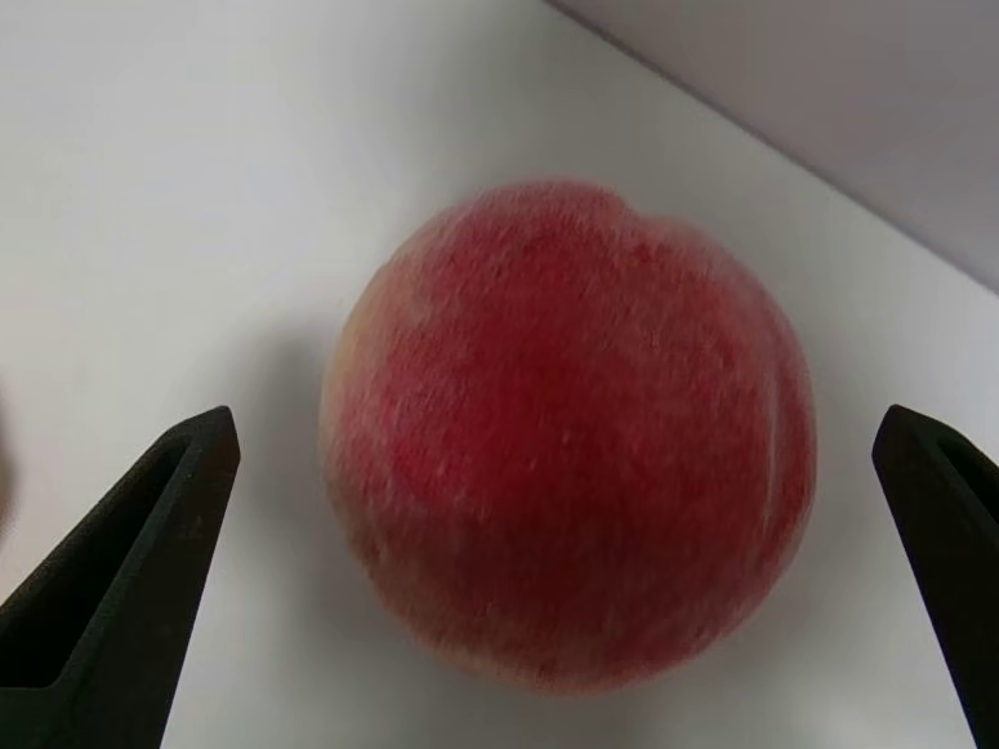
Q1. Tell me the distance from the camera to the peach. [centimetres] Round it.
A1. ~9 cm

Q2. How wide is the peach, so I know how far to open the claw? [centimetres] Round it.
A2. ~7 cm

